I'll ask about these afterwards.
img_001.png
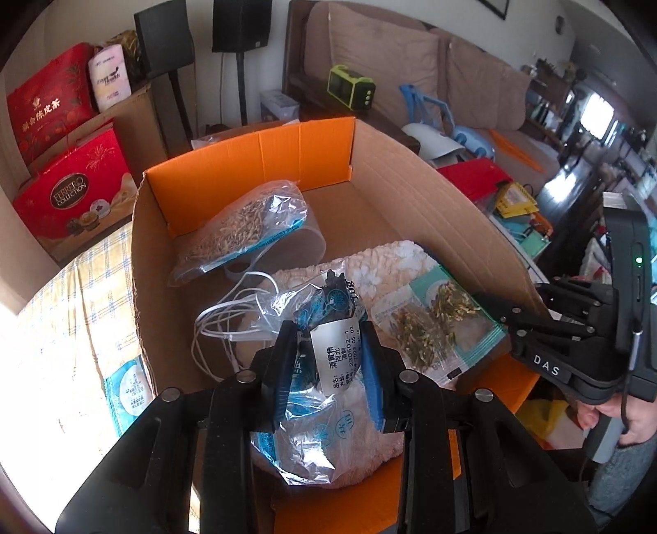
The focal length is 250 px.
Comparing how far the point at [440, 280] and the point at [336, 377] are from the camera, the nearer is the point at [336, 377].
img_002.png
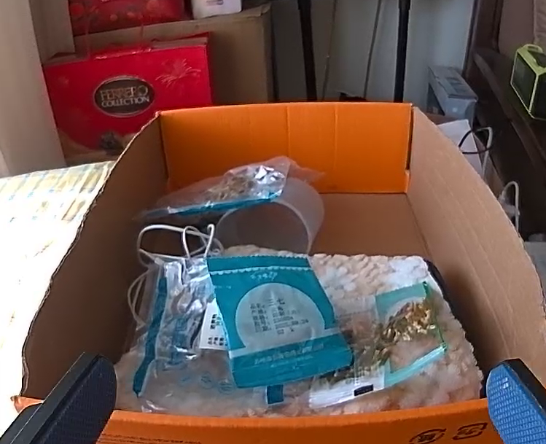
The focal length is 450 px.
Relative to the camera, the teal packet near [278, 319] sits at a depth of 231 mm.
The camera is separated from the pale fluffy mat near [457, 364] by 217 mm.
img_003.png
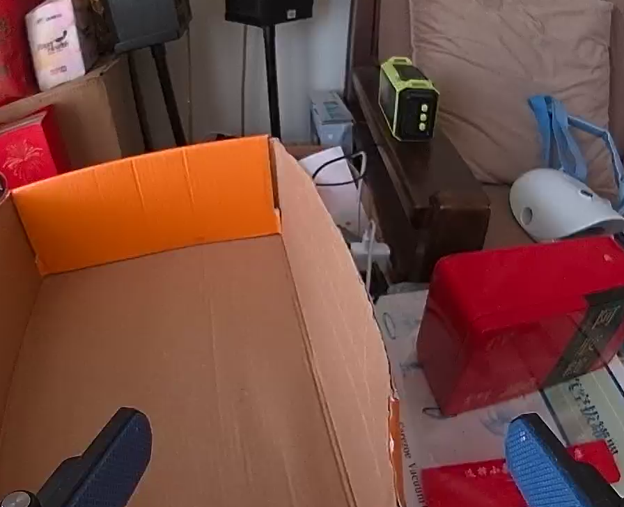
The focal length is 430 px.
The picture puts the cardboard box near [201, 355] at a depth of 279 mm.
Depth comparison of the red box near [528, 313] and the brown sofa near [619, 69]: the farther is the brown sofa.
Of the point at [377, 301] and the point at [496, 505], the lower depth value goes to the point at [496, 505].
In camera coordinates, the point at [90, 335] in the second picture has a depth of 239 mm.
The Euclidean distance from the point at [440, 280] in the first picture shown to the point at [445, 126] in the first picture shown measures 900 mm.
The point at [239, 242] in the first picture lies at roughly 170 mm from the camera.
